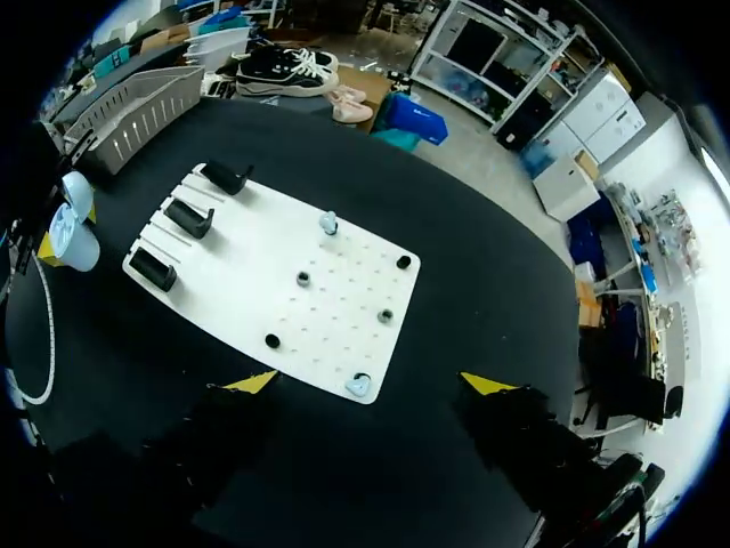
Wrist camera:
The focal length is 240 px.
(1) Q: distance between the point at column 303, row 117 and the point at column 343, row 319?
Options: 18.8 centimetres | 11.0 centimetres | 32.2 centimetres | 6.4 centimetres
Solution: 32.2 centimetres
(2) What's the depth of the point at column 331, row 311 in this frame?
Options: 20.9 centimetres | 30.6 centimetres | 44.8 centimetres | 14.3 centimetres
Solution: 20.9 centimetres
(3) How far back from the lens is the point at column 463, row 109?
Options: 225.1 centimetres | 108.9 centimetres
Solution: 225.1 centimetres
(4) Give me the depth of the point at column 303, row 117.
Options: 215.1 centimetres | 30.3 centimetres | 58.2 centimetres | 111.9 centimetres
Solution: 30.3 centimetres
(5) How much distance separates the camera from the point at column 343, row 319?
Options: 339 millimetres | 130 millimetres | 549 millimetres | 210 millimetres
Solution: 210 millimetres
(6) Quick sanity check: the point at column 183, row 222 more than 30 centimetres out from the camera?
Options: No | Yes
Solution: No
